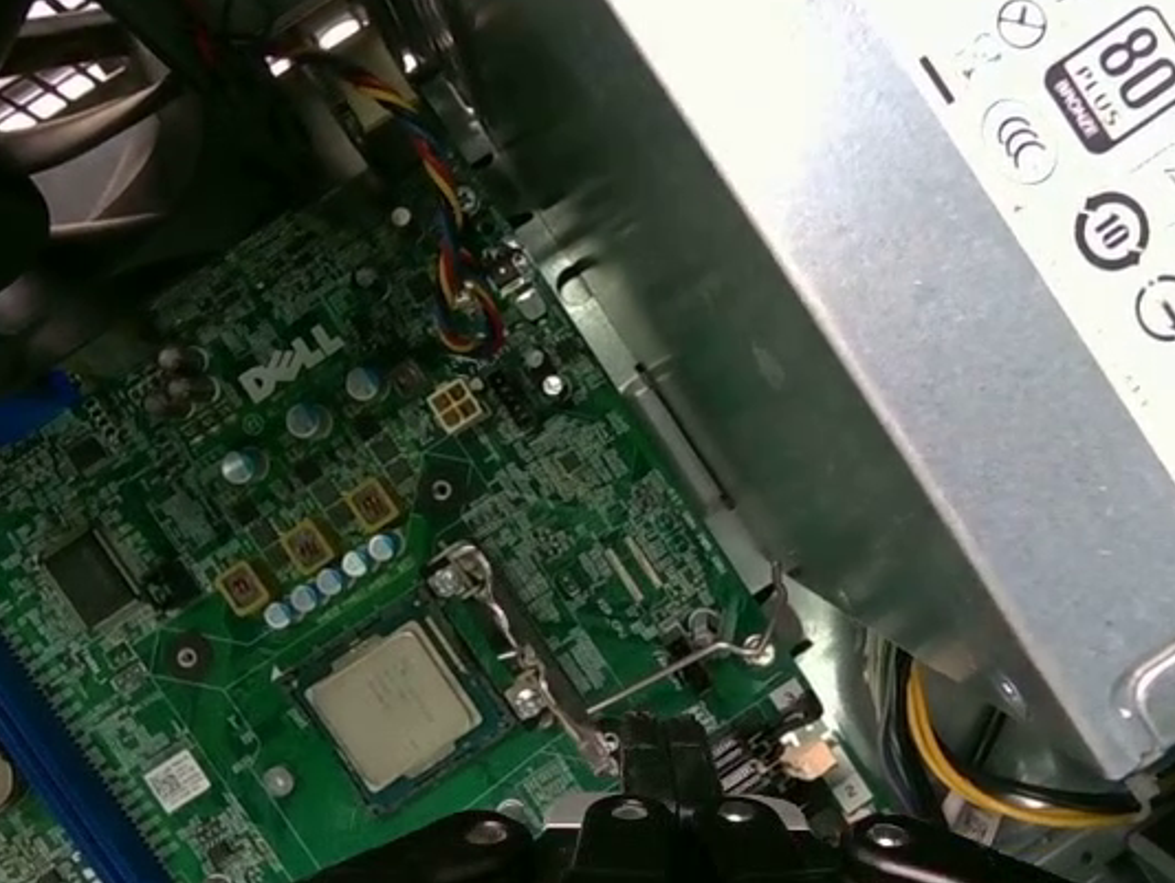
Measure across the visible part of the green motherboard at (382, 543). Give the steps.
Physical size ≈ 15.9 cm
Edge pixels: (86, 757), (607, 381)
Size in pixels = √((607 − 86)² + (757 − 381)²) = 643 px
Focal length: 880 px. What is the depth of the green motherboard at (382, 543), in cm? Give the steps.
Distance from the camera = focal length × physical size ÷ size in pixels = 880 × 15.9 ÷ 643 = 21.8 cm
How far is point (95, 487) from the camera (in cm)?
21.2
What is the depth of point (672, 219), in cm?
10.1
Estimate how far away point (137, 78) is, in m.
0.138
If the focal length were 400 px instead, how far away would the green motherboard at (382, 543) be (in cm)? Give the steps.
Distance from the camera = focal length × physical size ÷ size in pixels = 400 × 15.9 ÷ 643 = 9.9 cm
